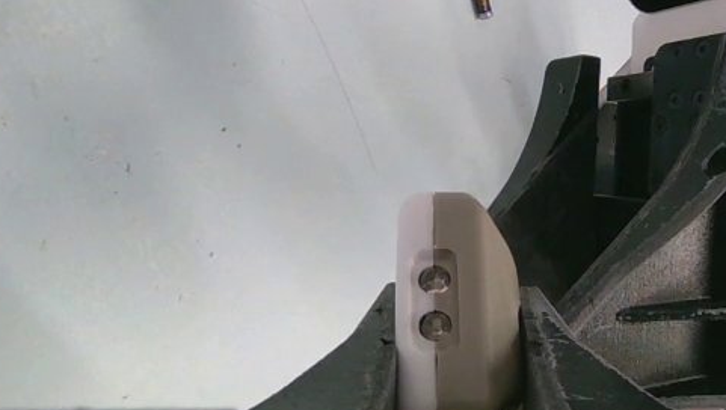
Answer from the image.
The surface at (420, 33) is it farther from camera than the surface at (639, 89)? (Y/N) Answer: Y
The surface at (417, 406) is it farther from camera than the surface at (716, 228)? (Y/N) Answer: N
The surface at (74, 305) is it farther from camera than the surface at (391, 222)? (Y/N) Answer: N
